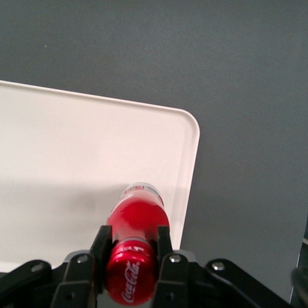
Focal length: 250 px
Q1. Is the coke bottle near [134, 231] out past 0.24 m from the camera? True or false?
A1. False.

